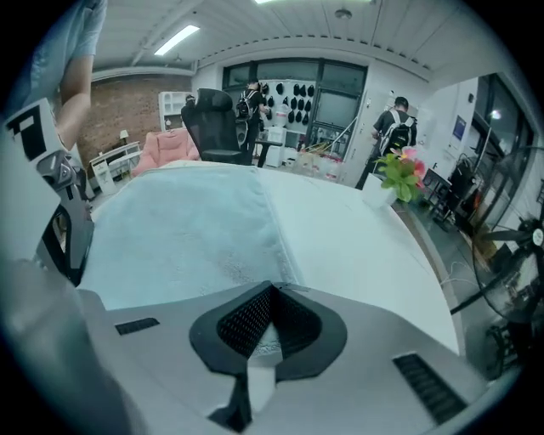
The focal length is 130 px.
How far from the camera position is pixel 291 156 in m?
2.67

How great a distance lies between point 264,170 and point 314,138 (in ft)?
9.60

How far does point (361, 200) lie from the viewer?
279mm

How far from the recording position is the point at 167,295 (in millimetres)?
101

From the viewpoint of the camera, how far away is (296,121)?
8.177ft

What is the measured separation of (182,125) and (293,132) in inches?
125.59

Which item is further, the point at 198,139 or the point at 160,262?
the point at 198,139

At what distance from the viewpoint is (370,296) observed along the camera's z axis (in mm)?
111

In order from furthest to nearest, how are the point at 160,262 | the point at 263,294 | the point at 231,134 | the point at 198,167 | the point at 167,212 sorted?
the point at 231,134 > the point at 198,167 > the point at 167,212 > the point at 160,262 > the point at 263,294

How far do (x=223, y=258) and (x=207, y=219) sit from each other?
6.4 cm

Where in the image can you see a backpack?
(395, 128)

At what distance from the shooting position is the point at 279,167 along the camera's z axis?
2.73 m

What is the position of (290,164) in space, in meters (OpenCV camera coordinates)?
(0.385, -1.229, 2.659)

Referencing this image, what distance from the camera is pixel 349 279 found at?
127 millimetres

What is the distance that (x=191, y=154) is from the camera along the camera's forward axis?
1040mm

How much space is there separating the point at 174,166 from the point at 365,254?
515 mm

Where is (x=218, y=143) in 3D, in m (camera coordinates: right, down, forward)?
(-0.423, -0.599, 0.861)

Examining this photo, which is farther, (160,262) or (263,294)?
(160,262)
